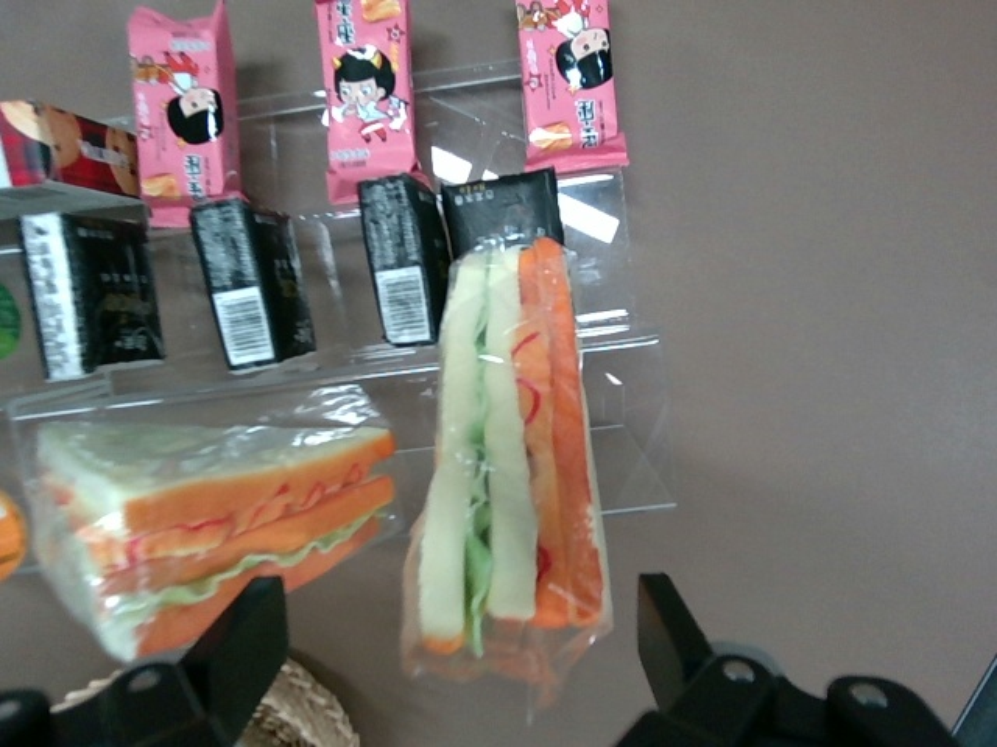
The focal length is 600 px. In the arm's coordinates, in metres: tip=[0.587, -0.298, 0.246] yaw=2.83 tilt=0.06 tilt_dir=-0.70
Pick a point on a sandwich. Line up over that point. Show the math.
Sandwich: at (508, 469)
Spot straight below the gripper: (470, 571)
Gap right in the picture: about 0.010 m
Gap up in the picture: about 0.022 m
Picture right, in the arm's axes = (cos(yaw), sin(yaw)) = (cos(2.83), sin(2.83)) = (-0.952, 0.307)
Picture up, in the arm's axes = (-sin(yaw), cos(yaw)) = (-0.307, -0.952)
Move = gap right * picture right + gap up * picture up = 0.010 * (-0.952, 0.307) + 0.022 * (-0.307, -0.952) = (-0.016, -0.018) m
Target = tip + move = (0.587, -0.298) + (-0.016, -0.018) = (0.571, -0.316) m
Distance to move = sqrt((-0.016)^2 + (-0.018)^2) = 0.024 m
Lined up to begin with (within 0.02 m)? 0.024 >= 0.02, so no
